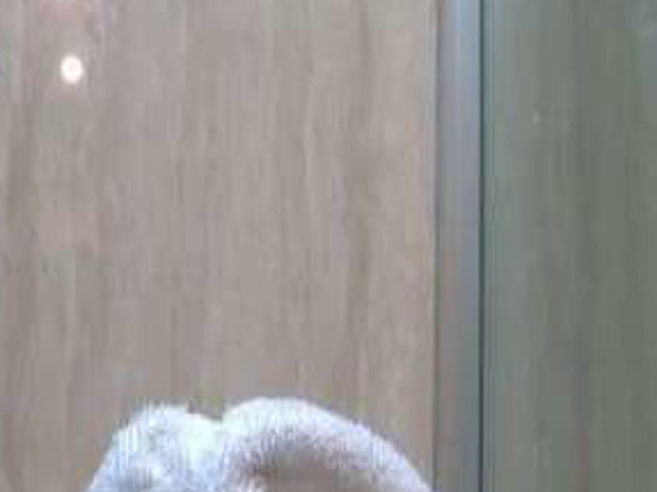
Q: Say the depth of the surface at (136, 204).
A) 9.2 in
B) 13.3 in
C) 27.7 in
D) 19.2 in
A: C
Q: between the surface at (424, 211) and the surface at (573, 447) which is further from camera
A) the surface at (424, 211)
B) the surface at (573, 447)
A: A
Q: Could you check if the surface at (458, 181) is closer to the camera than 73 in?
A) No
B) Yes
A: B
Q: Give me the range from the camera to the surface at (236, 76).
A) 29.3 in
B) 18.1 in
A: A
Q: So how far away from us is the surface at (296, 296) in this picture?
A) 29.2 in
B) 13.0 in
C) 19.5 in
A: A
